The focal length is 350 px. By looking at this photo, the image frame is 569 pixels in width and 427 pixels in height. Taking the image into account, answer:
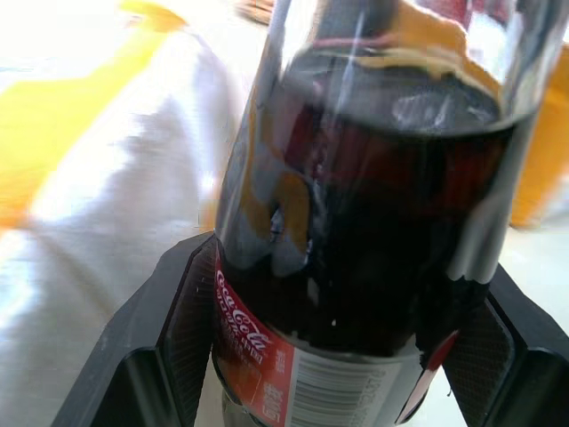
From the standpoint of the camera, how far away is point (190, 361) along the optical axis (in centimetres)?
6.8

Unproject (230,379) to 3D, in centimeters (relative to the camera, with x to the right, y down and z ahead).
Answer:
(-1.1, 3.4, 7.1)

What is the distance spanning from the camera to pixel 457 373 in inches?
2.92

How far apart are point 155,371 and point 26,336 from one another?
0.107 feet

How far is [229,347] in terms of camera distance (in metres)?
0.068

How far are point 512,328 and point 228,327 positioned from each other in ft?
0.170

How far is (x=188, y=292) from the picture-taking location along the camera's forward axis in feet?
0.225

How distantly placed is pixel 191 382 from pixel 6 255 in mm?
51

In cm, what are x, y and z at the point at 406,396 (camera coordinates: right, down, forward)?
(2.4, 3.5, 6.7)

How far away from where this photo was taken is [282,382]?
62 millimetres

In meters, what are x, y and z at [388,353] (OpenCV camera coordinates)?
(0.017, 0.023, 0.058)

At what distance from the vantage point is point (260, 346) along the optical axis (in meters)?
0.061

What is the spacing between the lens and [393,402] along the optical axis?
0.218ft

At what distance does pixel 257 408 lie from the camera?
0.068 m

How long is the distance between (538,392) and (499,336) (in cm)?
1.0

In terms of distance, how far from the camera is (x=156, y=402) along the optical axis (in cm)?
6.2
